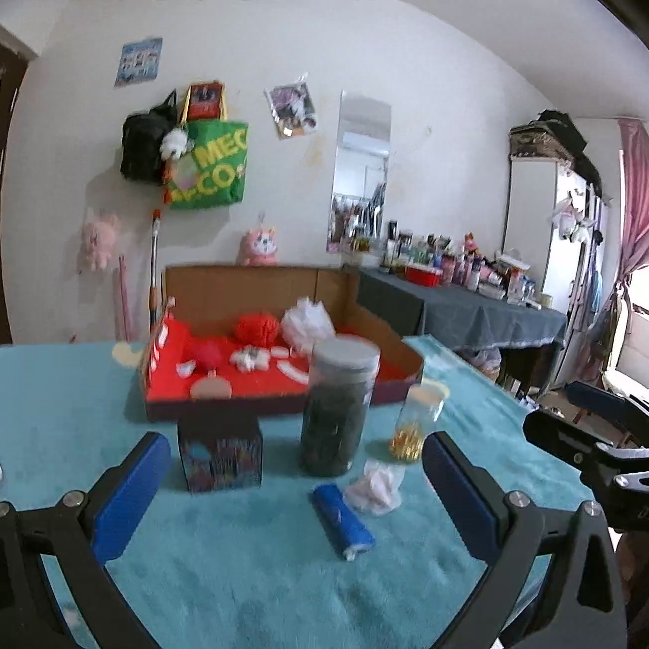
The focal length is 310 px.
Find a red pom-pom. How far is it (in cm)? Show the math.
Position in the image: (257, 328)
Opposite edges: (234, 327), (279, 332)
Size in the image = sqrt((279 - 234)^2 + (332 - 327)^2) = 45 px
True size ≈ 8.2 cm
Depth = focal length * true size / size in the image = 310 * 8.2 / 45 = 56.5 cm
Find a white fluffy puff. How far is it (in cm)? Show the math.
Position in the image: (307, 322)
Opposite edges: (287, 343), (325, 309)
Size in the image = sqrt((325 - 287)^2 + (343 - 309)^2) = 51 px
True size ≈ 9.3 cm
Depth = focal length * true size / size in the image = 310 * 9.3 / 51 = 56.5 cm
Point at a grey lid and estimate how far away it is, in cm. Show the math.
Position in the image: (345, 353)
Opposite edges: (314, 346), (379, 357)
Size in the image = sqrt((379 - 314)^2 + (357 - 346)^2) = 66 px
True size ≈ 5.5 cm
Depth = focal length * true size / size in the image = 310 * 5.5 / 66 = 25.8 cm
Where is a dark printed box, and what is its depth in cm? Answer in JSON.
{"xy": [220, 455], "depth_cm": 23.2}
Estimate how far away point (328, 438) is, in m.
0.259
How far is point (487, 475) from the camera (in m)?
0.074
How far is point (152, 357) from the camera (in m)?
0.372
